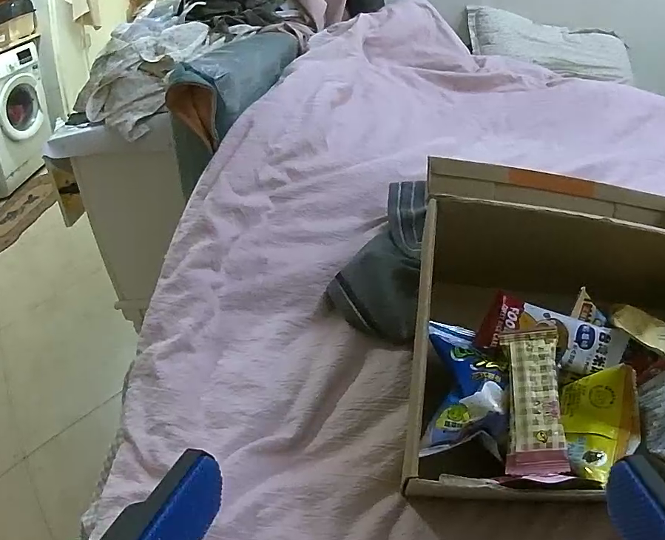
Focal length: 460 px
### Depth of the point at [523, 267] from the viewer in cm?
From where the picture was taken, the point at [523, 267] is about 33.1 centimetres away.

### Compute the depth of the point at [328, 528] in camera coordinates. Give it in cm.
The point at [328, 528] sits 25.3 centimetres from the camera.

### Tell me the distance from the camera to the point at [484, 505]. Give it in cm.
The range from the camera to the point at [484, 505] is 25.7 centimetres.

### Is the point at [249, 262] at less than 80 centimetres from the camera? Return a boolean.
true

